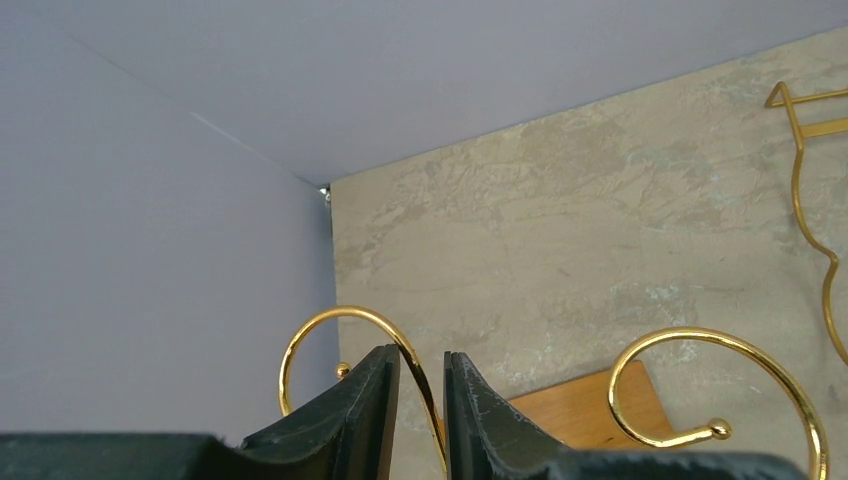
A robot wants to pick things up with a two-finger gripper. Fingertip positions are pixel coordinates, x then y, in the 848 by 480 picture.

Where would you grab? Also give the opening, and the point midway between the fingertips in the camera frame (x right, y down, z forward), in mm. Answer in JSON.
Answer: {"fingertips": [[759, 114], [792, 82]], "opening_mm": 41, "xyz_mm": [331, -140, 408]}

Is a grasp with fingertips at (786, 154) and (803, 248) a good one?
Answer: Yes

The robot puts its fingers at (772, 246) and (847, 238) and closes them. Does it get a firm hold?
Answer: Yes

